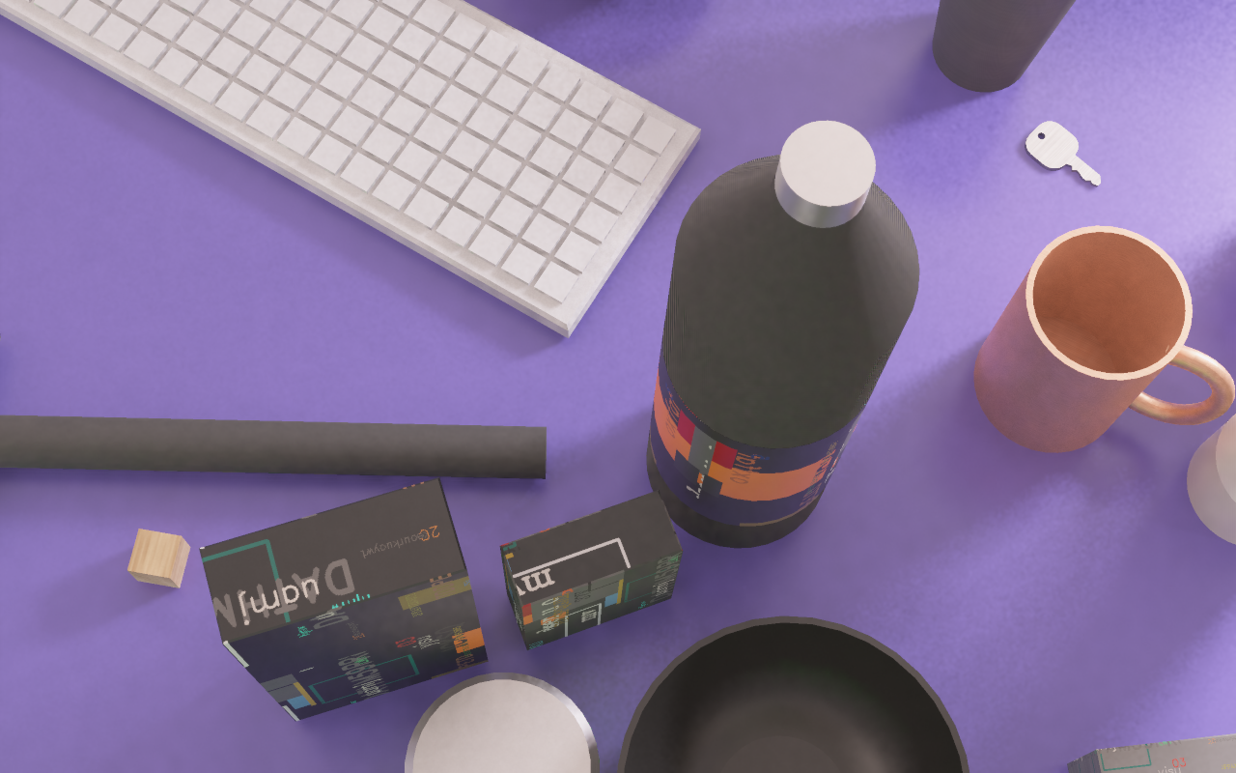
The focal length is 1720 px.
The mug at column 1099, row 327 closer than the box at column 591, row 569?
no
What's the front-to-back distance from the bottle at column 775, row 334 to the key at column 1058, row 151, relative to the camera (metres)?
My estimate is 0.304 metres.
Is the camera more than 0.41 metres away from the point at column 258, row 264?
yes
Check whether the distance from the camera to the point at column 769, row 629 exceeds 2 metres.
no
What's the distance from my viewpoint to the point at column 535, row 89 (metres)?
0.883 metres, roughly.
